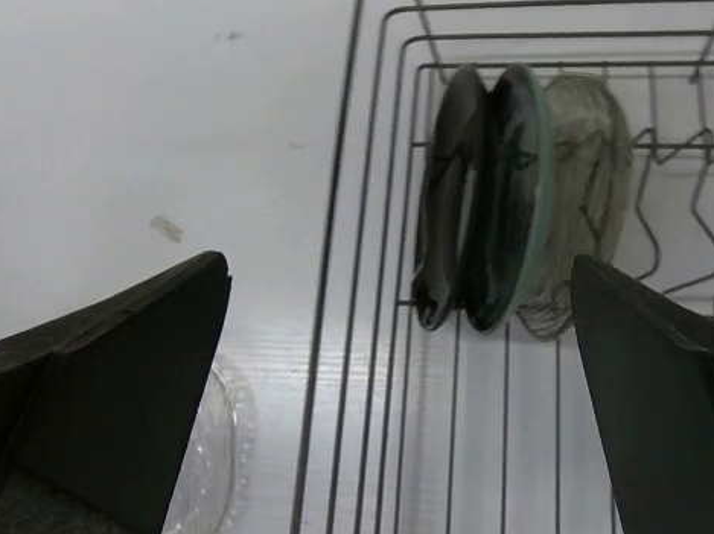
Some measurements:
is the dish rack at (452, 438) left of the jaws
No
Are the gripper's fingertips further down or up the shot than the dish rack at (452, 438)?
Up
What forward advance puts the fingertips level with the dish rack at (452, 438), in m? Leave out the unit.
0.039
